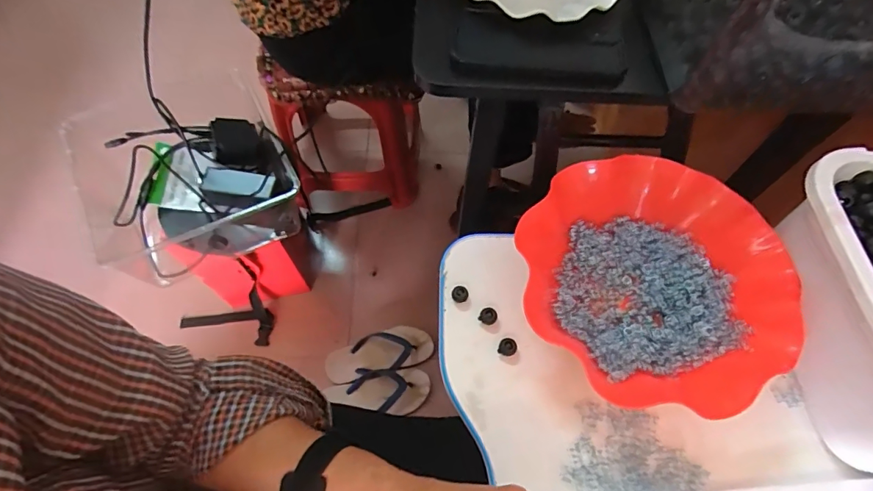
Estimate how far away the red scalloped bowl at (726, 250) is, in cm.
40.1
